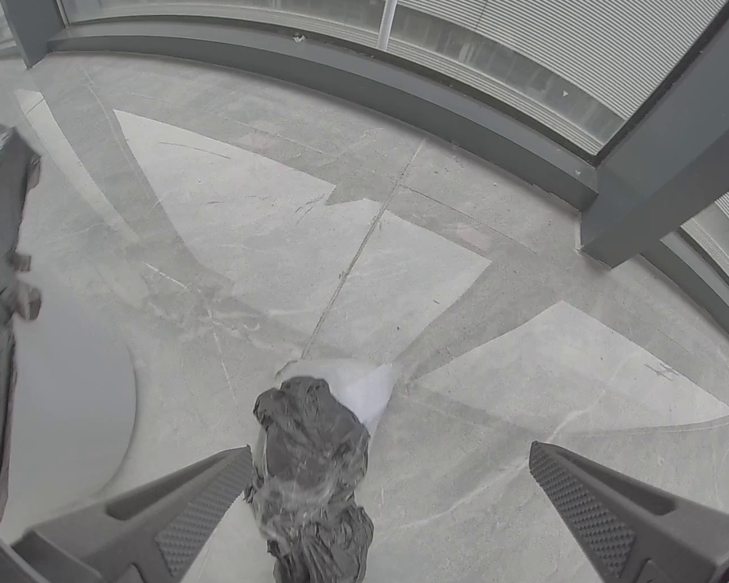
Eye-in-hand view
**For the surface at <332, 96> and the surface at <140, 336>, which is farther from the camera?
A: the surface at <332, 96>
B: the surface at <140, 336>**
A: the surface at <332, 96>

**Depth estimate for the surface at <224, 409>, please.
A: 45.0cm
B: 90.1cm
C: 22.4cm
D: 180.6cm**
C: 22.4cm

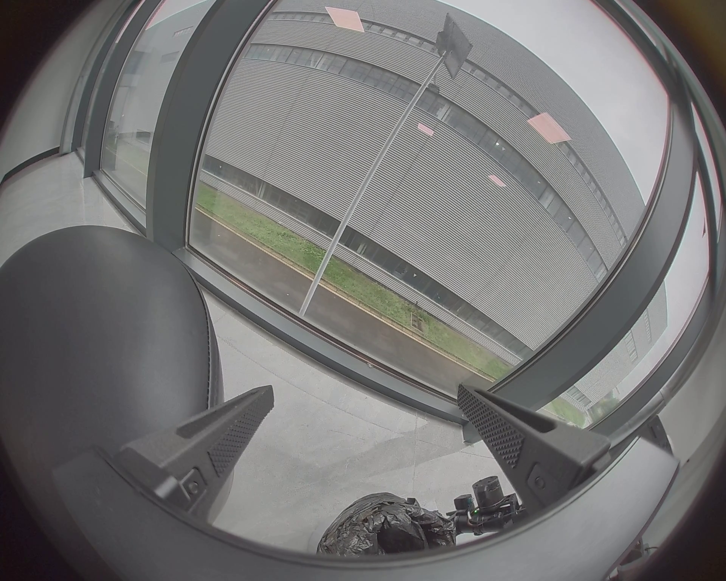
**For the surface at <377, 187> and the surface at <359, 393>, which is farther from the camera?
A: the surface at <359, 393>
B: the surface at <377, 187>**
A: the surface at <359, 393>

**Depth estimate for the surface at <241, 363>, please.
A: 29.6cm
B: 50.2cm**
B: 50.2cm

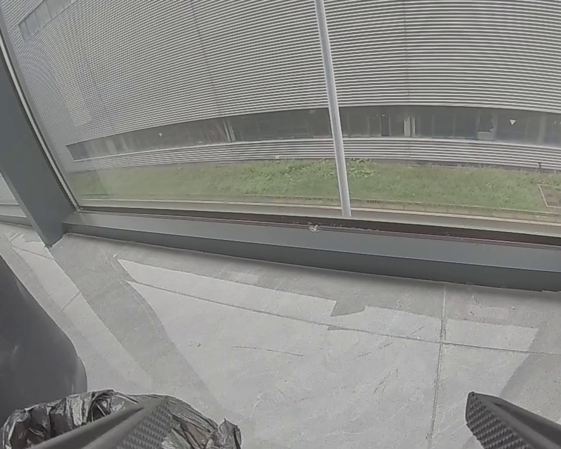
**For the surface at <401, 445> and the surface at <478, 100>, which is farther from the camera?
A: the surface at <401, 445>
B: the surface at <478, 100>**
B: the surface at <478, 100>

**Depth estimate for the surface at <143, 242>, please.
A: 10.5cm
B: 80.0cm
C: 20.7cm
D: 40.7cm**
B: 80.0cm

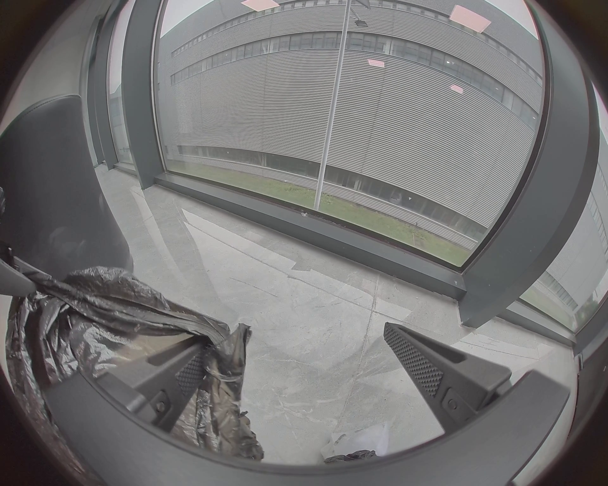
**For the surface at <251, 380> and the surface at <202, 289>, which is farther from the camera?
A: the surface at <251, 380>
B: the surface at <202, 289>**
B: the surface at <202, 289>

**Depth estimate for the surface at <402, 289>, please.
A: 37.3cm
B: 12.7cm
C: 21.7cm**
A: 37.3cm

